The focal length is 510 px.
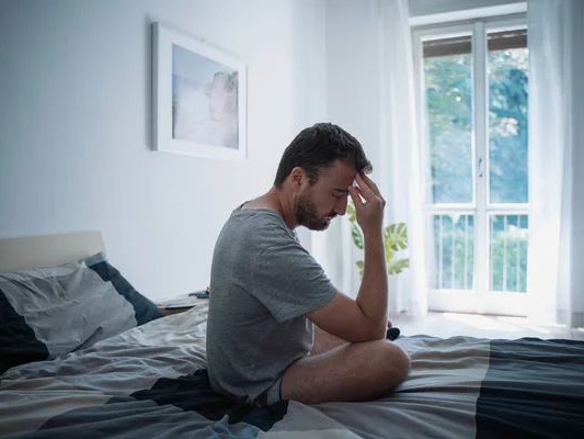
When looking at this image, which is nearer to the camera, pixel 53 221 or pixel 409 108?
pixel 53 221

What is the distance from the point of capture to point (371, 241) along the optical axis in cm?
133

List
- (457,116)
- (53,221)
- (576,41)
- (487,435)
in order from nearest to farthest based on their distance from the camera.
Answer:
(487,435) → (53,221) → (576,41) → (457,116)

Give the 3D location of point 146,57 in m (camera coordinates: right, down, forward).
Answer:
(-0.71, -0.79, 2.50)

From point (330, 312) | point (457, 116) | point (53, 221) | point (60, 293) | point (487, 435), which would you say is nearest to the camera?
point (487, 435)

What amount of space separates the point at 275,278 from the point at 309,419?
1.01ft

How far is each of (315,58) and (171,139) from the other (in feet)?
7.08

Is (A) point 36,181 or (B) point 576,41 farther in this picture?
(B) point 576,41

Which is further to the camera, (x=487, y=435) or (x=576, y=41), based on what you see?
(x=576, y=41)

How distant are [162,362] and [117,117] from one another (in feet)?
4.34

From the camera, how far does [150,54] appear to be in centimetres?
253

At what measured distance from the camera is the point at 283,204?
1420 millimetres

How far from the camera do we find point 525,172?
419cm

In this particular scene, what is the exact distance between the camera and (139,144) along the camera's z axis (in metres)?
2.47

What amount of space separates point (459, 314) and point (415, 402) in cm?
334

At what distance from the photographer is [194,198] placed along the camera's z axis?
288 cm

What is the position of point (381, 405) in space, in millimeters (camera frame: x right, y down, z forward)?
(191, 395, 1095)

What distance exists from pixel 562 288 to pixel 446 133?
1.52m

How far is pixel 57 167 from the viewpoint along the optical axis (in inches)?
79.9

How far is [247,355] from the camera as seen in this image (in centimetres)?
124

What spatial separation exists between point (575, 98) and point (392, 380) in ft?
11.0

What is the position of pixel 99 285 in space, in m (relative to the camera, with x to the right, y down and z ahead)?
(-0.69, 0.24, 1.84)

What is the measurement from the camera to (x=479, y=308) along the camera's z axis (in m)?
4.23
